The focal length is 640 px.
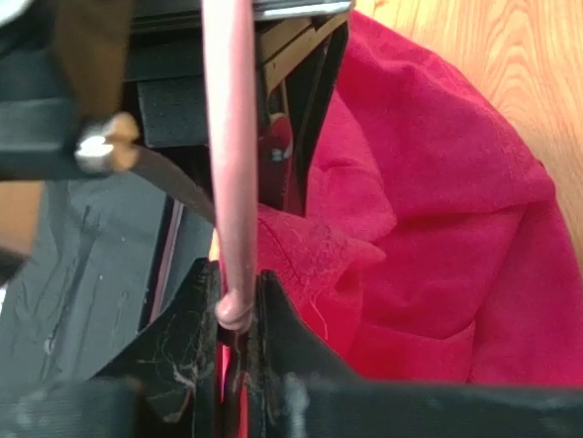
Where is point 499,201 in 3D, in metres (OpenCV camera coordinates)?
(0.096, -0.008, 0.305)

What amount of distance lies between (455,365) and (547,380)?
0.131ft

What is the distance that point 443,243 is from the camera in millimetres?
311

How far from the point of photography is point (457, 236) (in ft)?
1.020

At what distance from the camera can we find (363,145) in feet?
0.967

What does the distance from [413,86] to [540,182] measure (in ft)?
0.245

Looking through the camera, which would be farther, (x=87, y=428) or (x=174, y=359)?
(x=174, y=359)

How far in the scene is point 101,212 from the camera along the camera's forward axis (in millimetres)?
429

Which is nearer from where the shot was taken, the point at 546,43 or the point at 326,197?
the point at 326,197

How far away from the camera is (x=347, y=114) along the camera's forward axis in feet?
0.985

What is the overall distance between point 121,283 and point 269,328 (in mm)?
324

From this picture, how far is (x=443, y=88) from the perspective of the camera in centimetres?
30.4

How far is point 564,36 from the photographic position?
35.3 centimetres

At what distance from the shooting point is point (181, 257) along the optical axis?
1.329 feet

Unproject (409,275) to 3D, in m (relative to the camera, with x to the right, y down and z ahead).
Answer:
(0.056, 0.027, 0.311)

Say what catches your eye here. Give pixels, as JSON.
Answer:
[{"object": "hanger", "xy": [225, 110]}]

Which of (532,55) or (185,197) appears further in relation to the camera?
(532,55)

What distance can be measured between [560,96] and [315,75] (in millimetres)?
208
